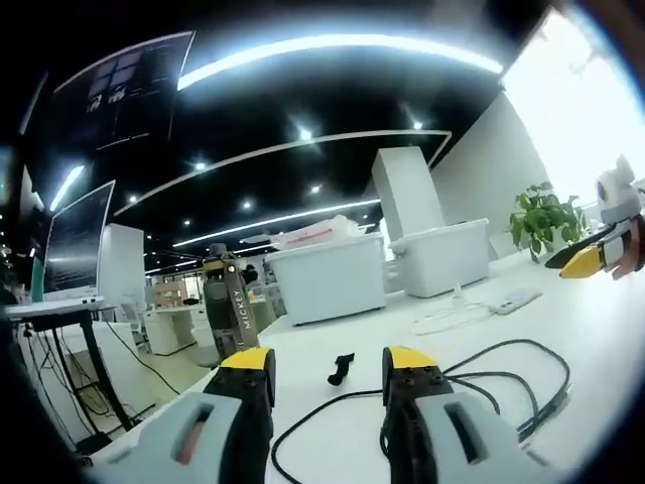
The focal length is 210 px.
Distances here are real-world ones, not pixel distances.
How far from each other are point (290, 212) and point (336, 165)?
1.883 meters

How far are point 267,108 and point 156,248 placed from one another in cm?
503.2

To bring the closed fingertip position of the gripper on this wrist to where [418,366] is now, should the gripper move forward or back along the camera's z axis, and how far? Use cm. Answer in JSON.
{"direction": "back", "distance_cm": 4.4}

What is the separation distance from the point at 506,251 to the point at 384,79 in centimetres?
225.0

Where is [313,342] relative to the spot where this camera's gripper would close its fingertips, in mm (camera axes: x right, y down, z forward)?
(-40, 198, 386)

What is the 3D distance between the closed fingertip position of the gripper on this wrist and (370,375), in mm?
223

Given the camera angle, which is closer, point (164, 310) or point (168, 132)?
point (168, 132)

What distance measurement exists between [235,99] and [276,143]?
1050 millimetres

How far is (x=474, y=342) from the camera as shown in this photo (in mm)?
267

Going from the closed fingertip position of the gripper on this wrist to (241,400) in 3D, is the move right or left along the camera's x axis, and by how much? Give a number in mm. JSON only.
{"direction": "left", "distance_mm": 28}

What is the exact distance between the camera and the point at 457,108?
2270 millimetres

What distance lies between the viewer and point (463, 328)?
342 millimetres

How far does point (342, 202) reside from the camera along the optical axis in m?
5.275

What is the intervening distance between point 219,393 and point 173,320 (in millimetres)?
3928

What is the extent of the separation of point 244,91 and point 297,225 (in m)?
3.979

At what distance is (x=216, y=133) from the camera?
229.5cm

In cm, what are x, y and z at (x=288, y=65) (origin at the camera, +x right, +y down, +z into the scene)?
(-43.2, -188.7, 158.6)

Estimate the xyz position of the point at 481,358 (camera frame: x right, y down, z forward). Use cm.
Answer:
(21.2, 15.8, 21.1)

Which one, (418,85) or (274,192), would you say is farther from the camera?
(274,192)

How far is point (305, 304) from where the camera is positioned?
737 mm

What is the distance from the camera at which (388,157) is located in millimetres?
3021

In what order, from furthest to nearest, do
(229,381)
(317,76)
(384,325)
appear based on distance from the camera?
(317,76) → (384,325) → (229,381)

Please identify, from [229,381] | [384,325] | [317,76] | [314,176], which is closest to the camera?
[229,381]

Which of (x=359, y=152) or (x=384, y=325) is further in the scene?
(x=359, y=152)

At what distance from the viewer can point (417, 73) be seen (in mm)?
1747

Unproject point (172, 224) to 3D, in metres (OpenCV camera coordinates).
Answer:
(-3.942, -0.547, 4.248)

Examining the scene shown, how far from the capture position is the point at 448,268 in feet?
2.302
